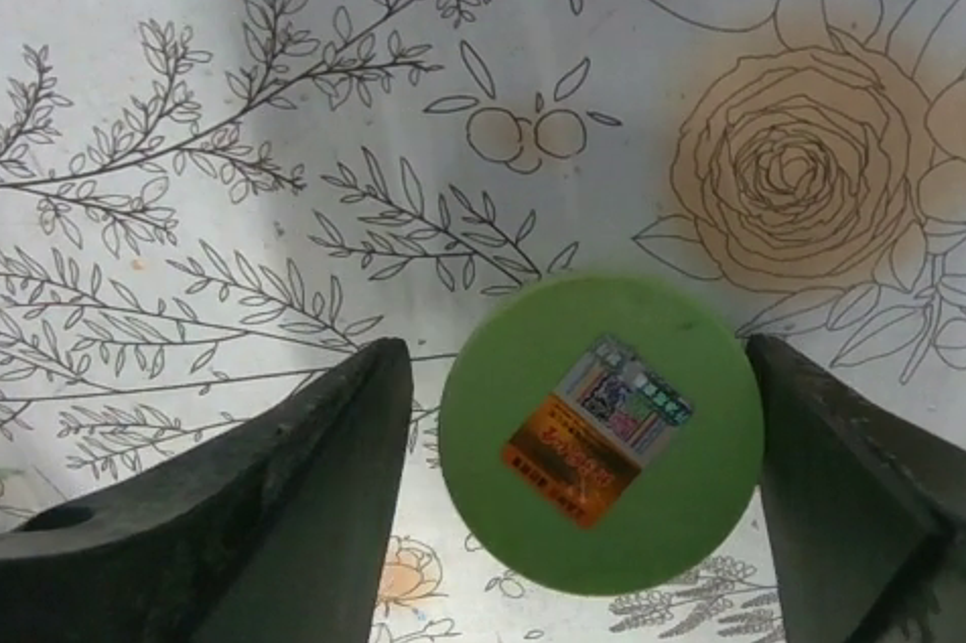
gripper opening for the label @ x=587, y=443 (meters)	0.02
